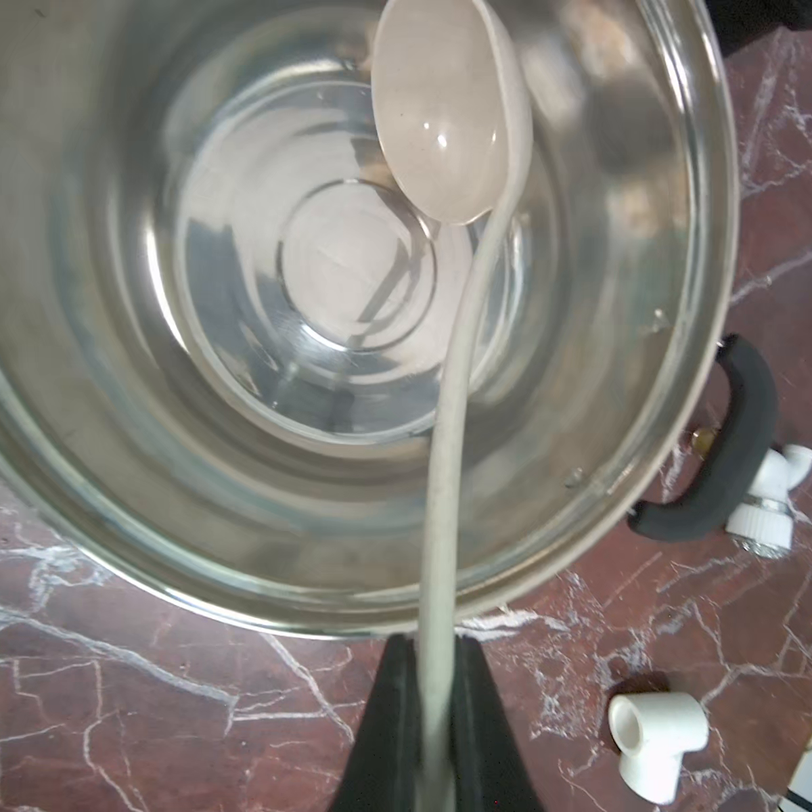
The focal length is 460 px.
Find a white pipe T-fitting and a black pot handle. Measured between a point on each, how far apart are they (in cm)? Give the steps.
White pipe T-fitting: at (656, 737), depth ≈ 31.3 cm
Black pot handle: at (735, 450), depth ≈ 18.4 cm
Gap across the image ≈ 19.9 cm
Depth gap = 31.3 - 18.4 = 12.9 cm
Distance = sqrt(gap across the image^2 + depth gap^2) = sqrt(19.9^2 + 12.9^2) = 23.7 cm
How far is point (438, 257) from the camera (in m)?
0.265
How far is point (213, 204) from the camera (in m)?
0.229
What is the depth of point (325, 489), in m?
0.217
